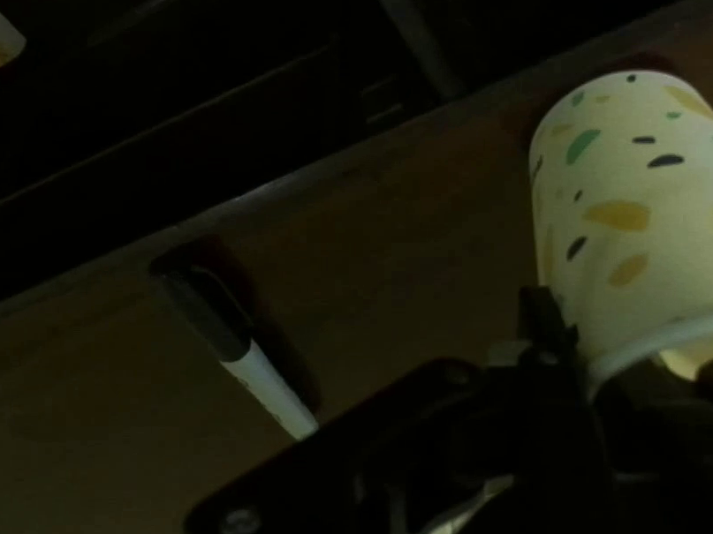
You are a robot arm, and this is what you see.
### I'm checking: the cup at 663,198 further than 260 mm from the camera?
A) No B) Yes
A

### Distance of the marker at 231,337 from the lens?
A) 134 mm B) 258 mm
B

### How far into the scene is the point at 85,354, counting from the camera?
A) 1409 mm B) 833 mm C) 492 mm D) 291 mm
D

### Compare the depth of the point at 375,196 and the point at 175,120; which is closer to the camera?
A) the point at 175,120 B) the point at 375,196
B

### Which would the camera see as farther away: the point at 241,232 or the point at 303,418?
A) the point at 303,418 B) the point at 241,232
A

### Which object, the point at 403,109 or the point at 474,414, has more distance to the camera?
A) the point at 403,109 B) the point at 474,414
A

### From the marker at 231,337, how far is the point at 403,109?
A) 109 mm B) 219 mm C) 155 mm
A

